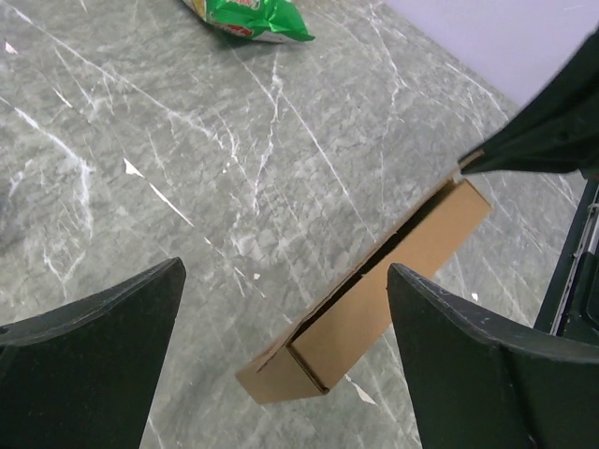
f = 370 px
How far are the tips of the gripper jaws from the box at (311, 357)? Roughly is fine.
2 in
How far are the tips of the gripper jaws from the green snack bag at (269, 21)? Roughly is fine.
17 in
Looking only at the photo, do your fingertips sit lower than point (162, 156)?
yes
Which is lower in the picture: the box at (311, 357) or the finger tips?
the box at (311, 357)
